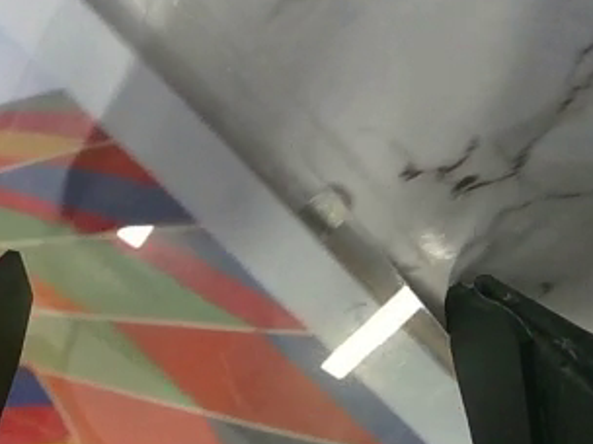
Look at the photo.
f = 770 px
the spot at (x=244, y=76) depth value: 14 cm
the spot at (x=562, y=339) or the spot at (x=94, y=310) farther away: the spot at (x=94, y=310)
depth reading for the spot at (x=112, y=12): 14 cm
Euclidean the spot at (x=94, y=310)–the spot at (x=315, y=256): 6 cm
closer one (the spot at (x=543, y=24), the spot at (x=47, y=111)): the spot at (x=543, y=24)
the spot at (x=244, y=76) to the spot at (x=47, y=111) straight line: 4 cm
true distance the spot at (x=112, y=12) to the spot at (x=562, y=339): 10 cm
